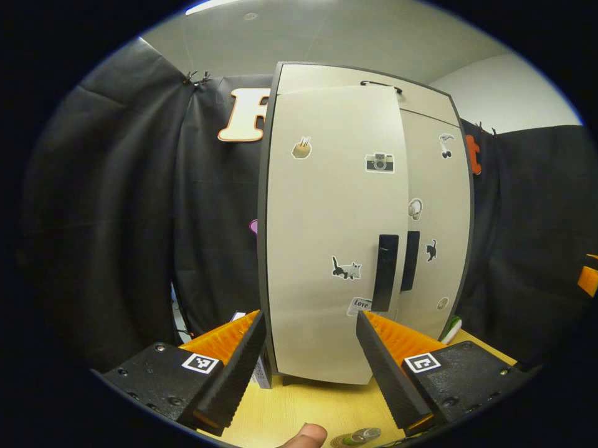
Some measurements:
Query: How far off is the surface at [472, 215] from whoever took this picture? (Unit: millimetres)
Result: I'd say 351mm.
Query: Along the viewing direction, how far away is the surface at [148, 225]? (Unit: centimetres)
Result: Roughly 50cm.
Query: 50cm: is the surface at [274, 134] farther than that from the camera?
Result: Nope
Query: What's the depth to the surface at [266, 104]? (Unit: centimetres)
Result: 65cm, roughly.
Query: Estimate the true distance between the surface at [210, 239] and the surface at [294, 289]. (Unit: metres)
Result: About 0.47m apart.
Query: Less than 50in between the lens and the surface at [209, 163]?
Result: Yep
